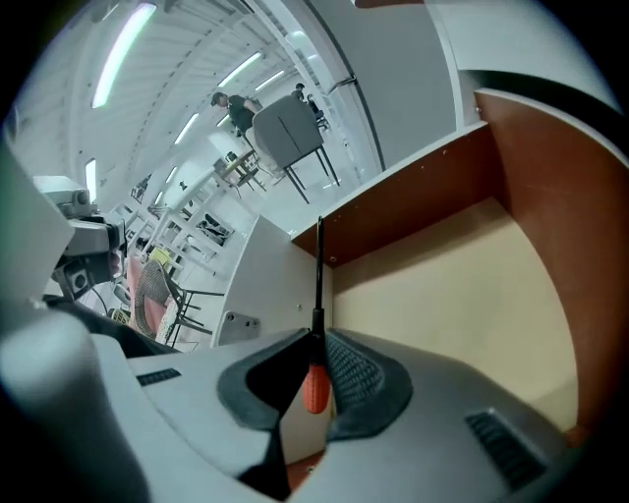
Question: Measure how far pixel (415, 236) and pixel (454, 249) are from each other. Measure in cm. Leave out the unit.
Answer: 5.6

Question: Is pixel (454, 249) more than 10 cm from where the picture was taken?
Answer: Yes

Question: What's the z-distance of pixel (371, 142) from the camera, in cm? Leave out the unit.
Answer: 39.4

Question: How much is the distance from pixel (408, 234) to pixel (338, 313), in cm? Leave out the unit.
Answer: 15.6

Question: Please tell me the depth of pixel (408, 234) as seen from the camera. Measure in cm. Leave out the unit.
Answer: 19.2

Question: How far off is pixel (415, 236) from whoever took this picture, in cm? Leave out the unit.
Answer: 18.5

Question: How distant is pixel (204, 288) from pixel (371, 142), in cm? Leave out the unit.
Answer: 201.5

